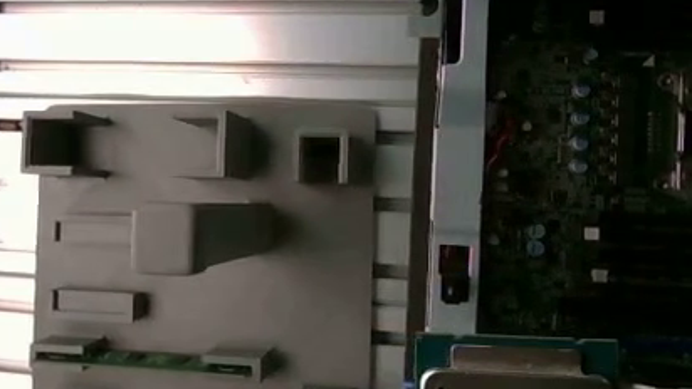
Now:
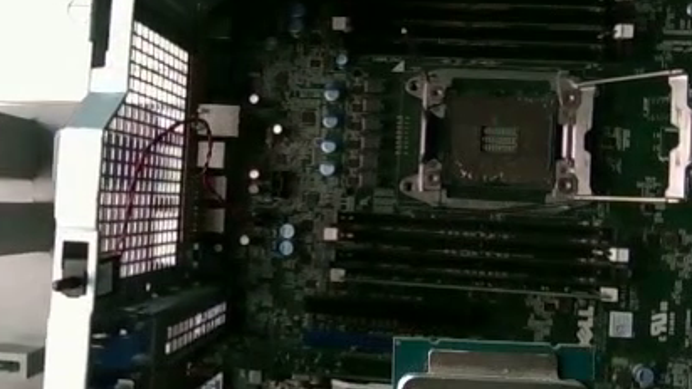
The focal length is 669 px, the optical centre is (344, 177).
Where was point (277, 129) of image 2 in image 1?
[527, 127]
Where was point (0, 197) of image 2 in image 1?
[220, 198]
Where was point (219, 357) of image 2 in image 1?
hidden
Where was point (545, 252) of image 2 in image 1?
out of view
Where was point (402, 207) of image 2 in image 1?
[655, 205]
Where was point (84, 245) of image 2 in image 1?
[466, 253]
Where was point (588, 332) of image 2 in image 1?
out of view
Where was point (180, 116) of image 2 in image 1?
hidden
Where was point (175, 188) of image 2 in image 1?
hidden
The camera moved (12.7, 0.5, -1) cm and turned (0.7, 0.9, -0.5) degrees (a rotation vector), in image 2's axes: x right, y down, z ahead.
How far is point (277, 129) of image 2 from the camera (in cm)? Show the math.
Match in image 1: (527, 127)
Lens distortion: small
Corrected for the turn = (527, 127) rotated by (-0.7, -0.9, 0.5) degrees = (516, 137)
Parallax in x = 516 - 277 = 239 px
Pixels from centre = 516 - 344 = 172 px
Depth = (focal length * move right - pixels from centre * move ahead) / parallax = (669 * 12.7 - 172 * (-1)) / 239 = (8496.3 - (-172)) / 239 = 8668.3 / 239 = 36.3 cm
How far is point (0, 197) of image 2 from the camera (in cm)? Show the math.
Match in image 1: (220, 198)
Lens distortion: small
Corrected for the turn = (220, 198) rotated by (-0.7, -0.9, 0.5) degrees = (209, 205)
Parallax in x = 209 - 0 = 209 px
Pixels from centre = 209 - 344 = -135 px
Depth = (focal length * move right - pixels from centre * move ahead) / parallax = (669 * 12.7 - (-135) * (-1)) / 209 = (8496.3 - 135) / 209 = 8361.3 / 209 = 40.0 cm
